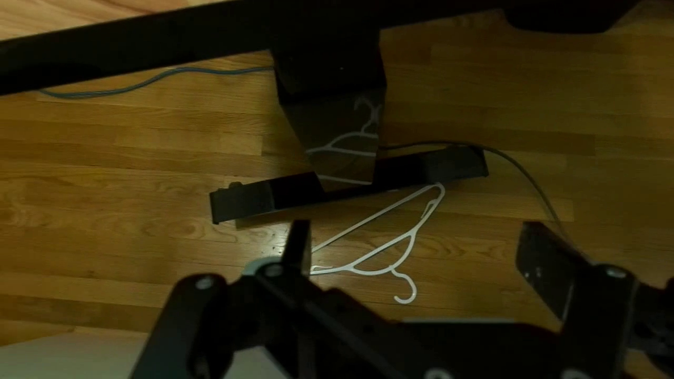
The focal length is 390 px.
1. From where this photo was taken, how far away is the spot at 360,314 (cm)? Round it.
9 cm
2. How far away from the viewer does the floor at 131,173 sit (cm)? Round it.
102 cm
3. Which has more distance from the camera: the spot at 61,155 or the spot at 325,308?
The spot at 61,155
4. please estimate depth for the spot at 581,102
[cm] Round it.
100 cm
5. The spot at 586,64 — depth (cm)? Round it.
102 cm
